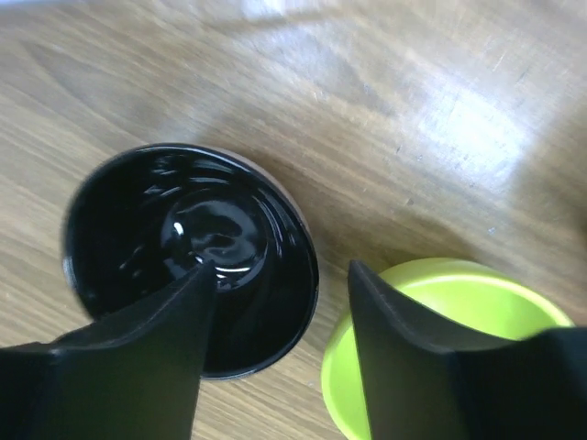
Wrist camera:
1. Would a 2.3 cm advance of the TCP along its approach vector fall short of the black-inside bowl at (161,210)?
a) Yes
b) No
a
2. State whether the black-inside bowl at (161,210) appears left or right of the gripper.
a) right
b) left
b
